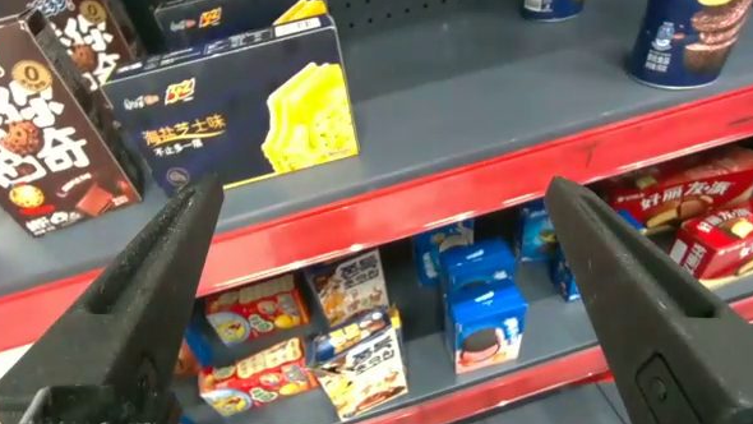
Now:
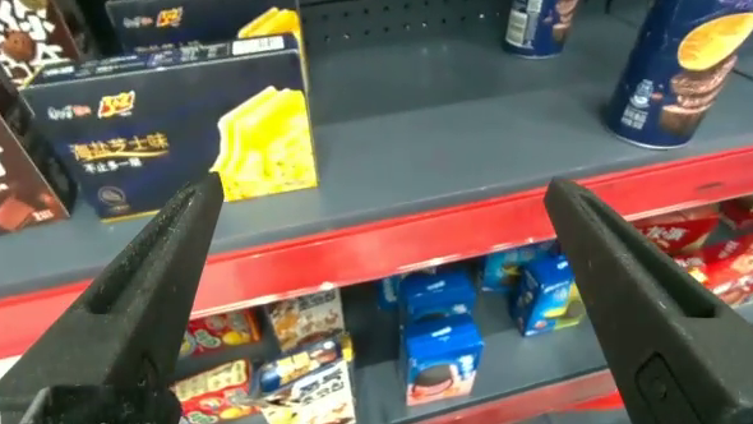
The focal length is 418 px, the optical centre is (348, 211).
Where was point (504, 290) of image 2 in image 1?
[544, 258]
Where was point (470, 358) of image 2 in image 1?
[514, 320]
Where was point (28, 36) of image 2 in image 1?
[91, 48]
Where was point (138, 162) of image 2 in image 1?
[199, 143]
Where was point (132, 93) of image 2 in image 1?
[192, 80]
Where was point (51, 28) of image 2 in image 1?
[110, 39]
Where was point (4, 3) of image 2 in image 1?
[70, 20]
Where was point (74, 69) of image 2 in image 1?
[142, 64]
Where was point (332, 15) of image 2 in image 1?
[355, 2]
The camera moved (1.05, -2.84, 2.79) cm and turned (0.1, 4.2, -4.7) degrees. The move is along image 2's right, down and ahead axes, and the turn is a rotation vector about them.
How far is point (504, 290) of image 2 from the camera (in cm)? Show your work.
Same point in image 1: (544, 258)
Lens distortion: small
Corrected for the turn = (544, 258) rotated by (-0.1, -4.2, 4.7) degrees = (504, 271)
Disparity in y = 271 - 290 = -19 px
Pixels from centre = 271 - 211 = 60 px
Depth = (focal length * move down - pixels from centre * move ahead) / disparity = (418 * (-2.84) - 60 * 2.79) / (-19) = (-1187.12 - 167.4) / (-19) = -1354.52 / (-19) = 71.3 cm
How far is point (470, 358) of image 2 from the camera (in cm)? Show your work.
Same point in image 1: (514, 320)
Lens distortion: small
Corrected for the turn = (514, 320) rotated by (-0.1, -4.2, 4.7) degrees = (470, 330)
Disparity in y = 330 - 358 = -28 px
Pixels from centre = 330 - 211 = 119 px
Depth = (focal length * move down - pixels from centre * move ahead) / disparity = (418 * (-2.84) - 119 * 2.79) / (-28) = (-1187.12 - 332.01) / (-28) = -1519.13 / (-28) = 54.3 cm
